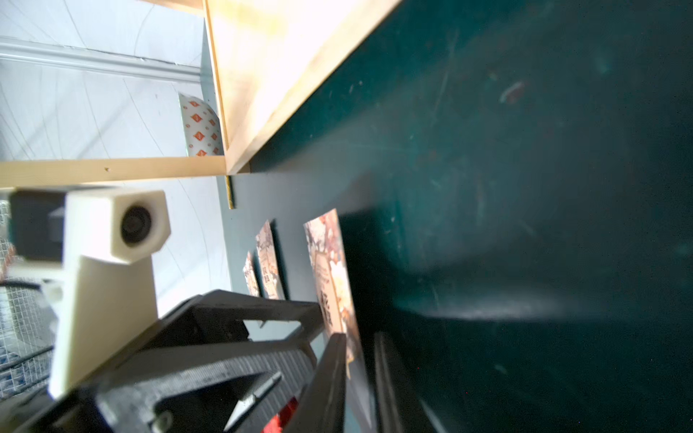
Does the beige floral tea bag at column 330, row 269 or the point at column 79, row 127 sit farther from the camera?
point at column 79, row 127

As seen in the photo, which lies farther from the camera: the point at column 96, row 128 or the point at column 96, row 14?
point at column 96, row 128

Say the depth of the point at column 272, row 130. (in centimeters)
14.8

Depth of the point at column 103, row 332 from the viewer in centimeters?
10.8

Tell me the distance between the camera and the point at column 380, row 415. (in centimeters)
6.2

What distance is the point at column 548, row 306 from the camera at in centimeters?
5.1

